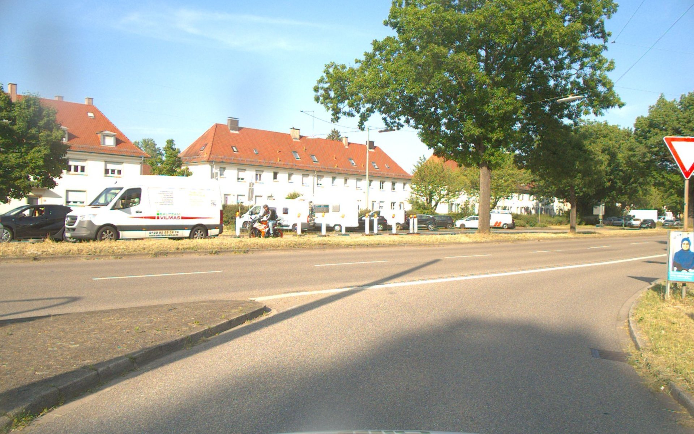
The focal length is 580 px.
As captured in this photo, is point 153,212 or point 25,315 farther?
point 153,212

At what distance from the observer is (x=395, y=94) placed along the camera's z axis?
28.3 metres

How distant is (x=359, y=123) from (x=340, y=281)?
2158 centimetres

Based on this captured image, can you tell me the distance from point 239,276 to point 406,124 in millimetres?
20557

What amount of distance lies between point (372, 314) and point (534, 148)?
109 ft

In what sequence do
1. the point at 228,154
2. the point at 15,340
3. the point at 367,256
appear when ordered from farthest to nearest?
the point at 228,154, the point at 367,256, the point at 15,340

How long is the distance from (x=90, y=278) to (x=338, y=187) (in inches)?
2629

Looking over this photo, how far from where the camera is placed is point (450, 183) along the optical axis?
2804 inches

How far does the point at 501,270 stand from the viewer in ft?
54.8

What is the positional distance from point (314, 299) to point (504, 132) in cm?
2186

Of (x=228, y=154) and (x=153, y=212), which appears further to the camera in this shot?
(x=228, y=154)

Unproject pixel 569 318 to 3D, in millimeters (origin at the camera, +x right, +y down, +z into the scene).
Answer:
(3515, 1617, 9476)

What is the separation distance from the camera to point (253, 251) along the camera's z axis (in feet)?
62.0

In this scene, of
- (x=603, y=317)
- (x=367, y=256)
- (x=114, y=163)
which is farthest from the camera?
(x=114, y=163)

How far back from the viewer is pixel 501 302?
1076cm

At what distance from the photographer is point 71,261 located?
49.2 feet

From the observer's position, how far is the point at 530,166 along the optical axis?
39.3m

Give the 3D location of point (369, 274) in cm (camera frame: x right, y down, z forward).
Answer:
(43, 144, 1449)

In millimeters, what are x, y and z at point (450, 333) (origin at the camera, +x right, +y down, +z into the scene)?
(1306, 1525, 7748)

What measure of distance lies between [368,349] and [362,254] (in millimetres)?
13817

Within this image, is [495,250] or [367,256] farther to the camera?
[495,250]

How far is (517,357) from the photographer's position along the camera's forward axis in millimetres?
6602

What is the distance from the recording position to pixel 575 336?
8062 millimetres
